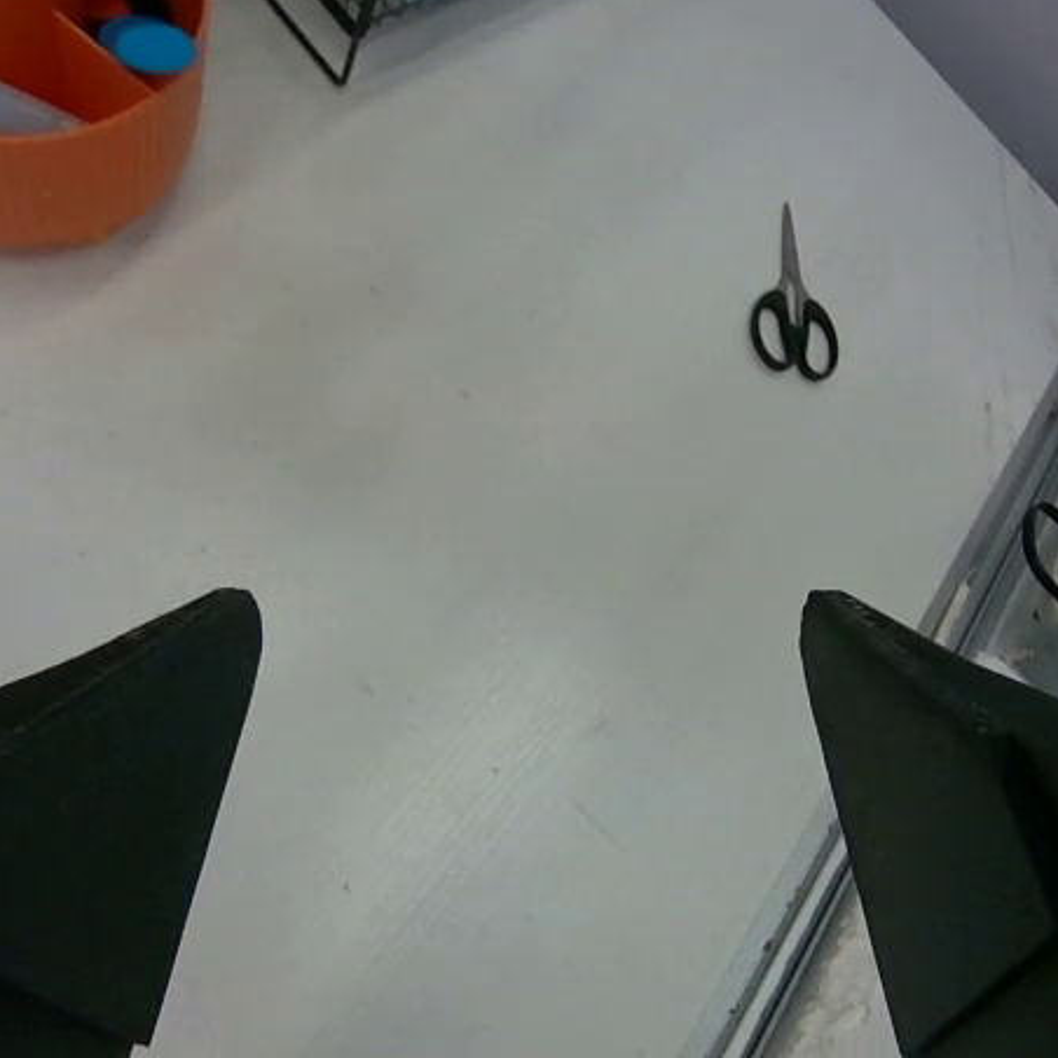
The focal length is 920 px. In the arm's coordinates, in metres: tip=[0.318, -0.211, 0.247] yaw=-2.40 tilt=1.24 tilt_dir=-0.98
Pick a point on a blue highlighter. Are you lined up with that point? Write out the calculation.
Blue highlighter: at (148, 45)
Where the gripper would land, going straight down: (308, 733)
Error right in the image ≈ -0.087 m
Error up in the image ≈ 0.216 m
Image right, in the arm's axes = (cos(yaw), sin(yaw)) = (cos(-2.40), sin(-2.40)) = (-0.737, -0.675)
Image up, in the arm's axes = (-sin(yaw), cos(yaw)) = (0.675, -0.737)
Move = error right × image right + error up × image up = -0.087 × (-0.737, -0.675) + 0.216 × (0.675, -0.737) = (0.210, -0.100) m
Goal = tip + move = (0.318, -0.211) + (0.210, -0.100) = (0.528, -0.311) m
Distance to move = √(0.210² + (-0.100)²) = 0.233 m
Lined up (within 0.02 m)? 0.233 ≥ 0.02, so no
